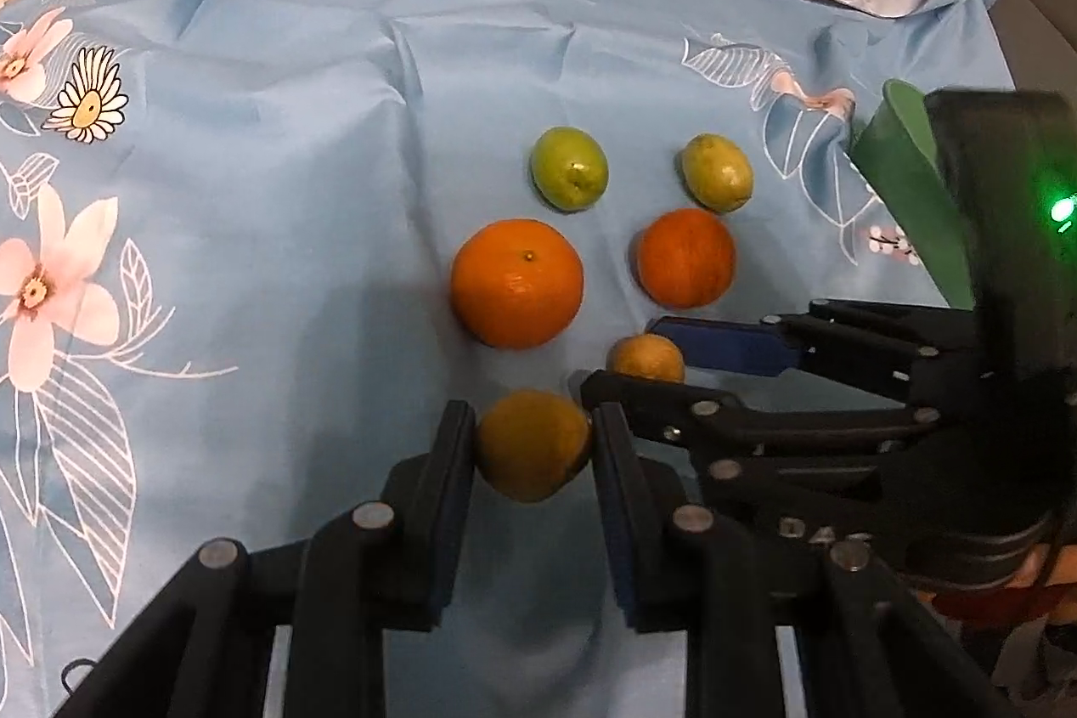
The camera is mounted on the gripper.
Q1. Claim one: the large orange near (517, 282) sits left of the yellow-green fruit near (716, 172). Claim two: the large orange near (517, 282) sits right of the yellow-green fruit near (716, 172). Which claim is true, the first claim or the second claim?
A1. The first claim

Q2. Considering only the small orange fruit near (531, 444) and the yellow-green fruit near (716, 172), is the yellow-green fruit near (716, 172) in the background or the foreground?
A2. The background

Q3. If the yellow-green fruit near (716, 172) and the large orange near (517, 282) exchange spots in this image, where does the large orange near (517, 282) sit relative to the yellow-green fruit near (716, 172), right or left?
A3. Right

